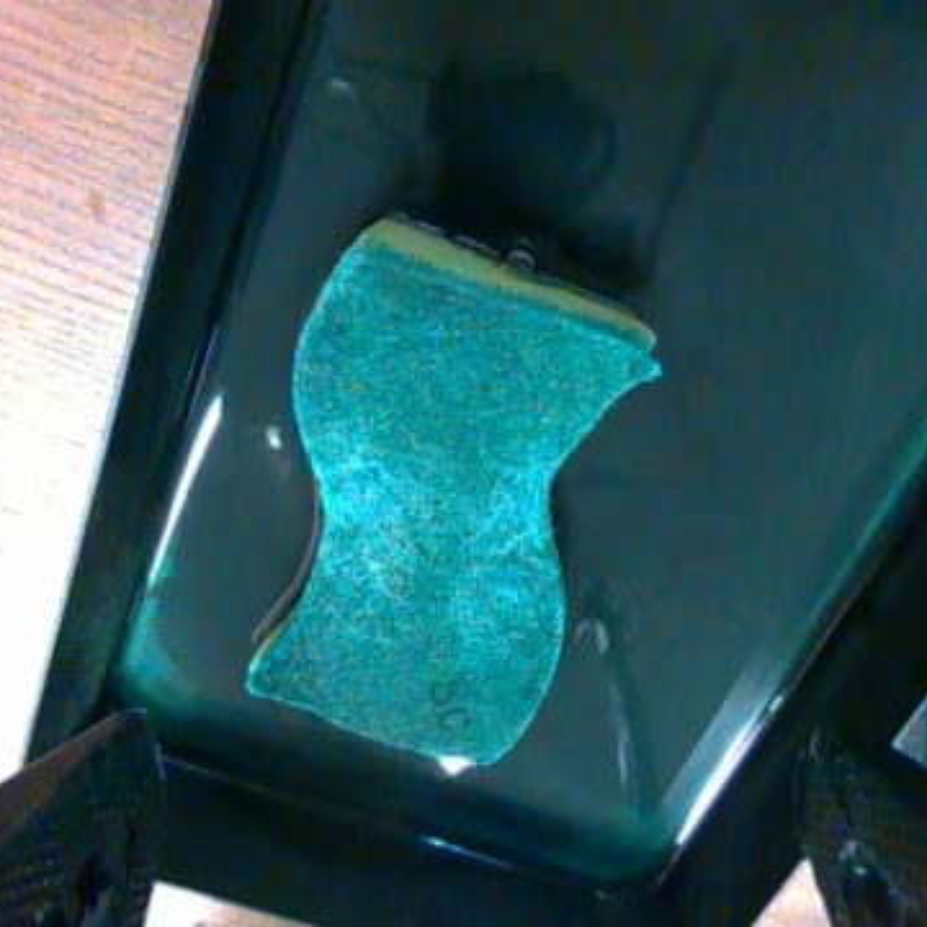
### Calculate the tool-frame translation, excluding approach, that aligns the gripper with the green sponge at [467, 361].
0.1 inches to the left, 0.9 inches up

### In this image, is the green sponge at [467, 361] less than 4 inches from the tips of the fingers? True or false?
true

